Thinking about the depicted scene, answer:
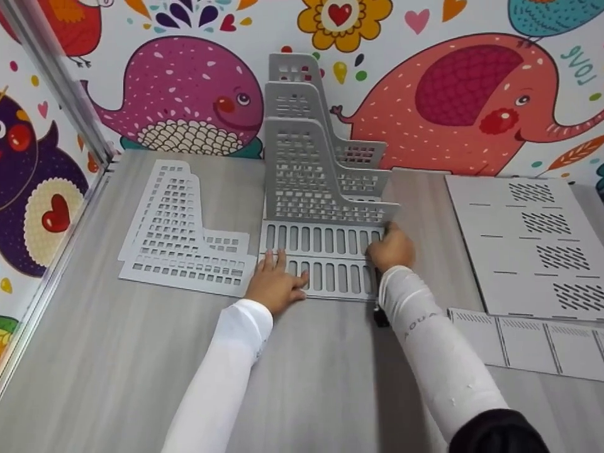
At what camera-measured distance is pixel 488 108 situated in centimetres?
65.9

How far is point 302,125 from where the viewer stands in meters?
0.48

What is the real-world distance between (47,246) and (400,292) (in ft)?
2.28

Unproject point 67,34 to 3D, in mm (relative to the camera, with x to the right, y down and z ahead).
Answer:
(-423, -346, 545)

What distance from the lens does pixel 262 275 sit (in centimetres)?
55.4

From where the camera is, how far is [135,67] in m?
0.60

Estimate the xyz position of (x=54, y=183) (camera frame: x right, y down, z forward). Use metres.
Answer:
(-0.520, -0.089, 0.639)

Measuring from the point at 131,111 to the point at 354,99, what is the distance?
48.0cm

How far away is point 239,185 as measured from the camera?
742mm

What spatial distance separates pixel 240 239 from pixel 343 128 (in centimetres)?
32.1

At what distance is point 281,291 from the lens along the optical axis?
1.754ft

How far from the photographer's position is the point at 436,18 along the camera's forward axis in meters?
0.53

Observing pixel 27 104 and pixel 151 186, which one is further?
pixel 151 186

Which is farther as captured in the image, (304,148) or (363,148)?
(363,148)

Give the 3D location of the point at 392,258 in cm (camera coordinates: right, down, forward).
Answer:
(15.5, 5.6, 58.7)

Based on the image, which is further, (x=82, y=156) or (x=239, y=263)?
(x=82, y=156)

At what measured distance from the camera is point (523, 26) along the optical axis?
0.54 metres

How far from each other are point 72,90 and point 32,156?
16.4 cm

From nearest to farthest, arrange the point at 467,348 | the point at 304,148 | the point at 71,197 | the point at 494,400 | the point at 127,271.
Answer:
the point at 494,400 < the point at 467,348 < the point at 304,148 < the point at 127,271 < the point at 71,197

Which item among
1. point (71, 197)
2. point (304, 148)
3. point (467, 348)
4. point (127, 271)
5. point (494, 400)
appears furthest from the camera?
point (71, 197)

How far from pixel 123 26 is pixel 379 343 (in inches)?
27.74

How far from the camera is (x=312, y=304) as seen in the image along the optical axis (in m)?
0.60

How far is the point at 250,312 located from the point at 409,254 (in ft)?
1.04
